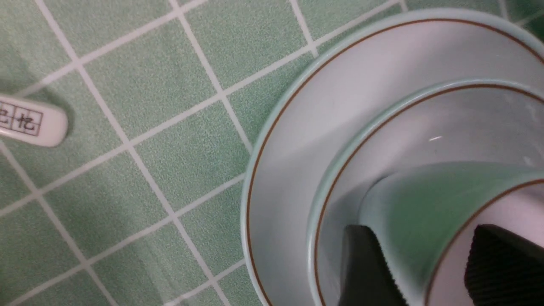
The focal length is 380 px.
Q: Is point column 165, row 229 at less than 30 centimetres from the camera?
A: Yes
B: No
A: A: Yes
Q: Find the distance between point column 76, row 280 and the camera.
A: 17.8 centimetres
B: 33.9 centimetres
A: A: 17.8 centimetres
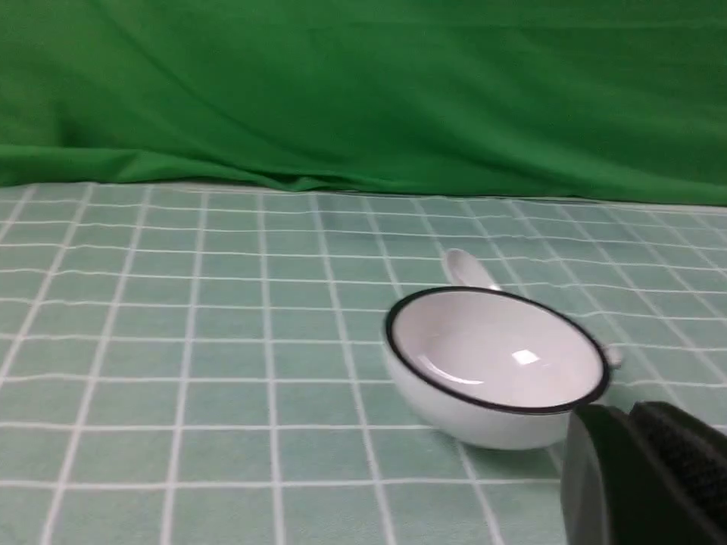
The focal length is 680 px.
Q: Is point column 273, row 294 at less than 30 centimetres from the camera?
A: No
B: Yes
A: A: No
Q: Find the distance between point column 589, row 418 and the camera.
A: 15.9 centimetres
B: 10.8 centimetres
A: B: 10.8 centimetres
